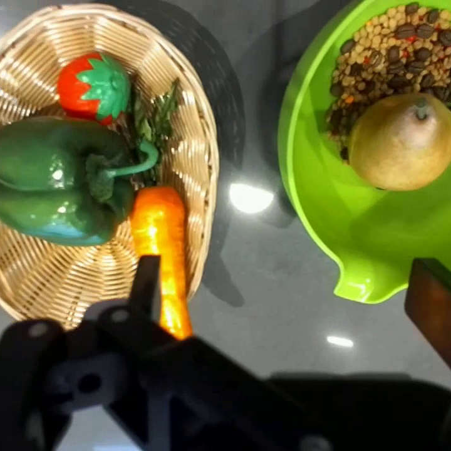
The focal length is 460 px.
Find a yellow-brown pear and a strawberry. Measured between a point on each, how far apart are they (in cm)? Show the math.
Yellow-brown pear: at (404, 147), depth ≈ 26.6 cm
Strawberry: at (83, 88), depth ≈ 27.2 cm
Difference in the image plane ≈ 19.1 cm
Depth difference = 27.2 − 26.6 = 0.6 cm
Total distance = √(difference in the image plane² + depth difference²) = √(19.1² + 0.6²) = 19.1 cm
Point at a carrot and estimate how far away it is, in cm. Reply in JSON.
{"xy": [165, 238], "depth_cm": 29.8}
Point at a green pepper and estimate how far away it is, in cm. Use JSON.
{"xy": [52, 182], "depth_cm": 25.2}
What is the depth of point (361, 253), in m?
0.322
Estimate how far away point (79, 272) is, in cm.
36.1
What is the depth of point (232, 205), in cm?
36.6
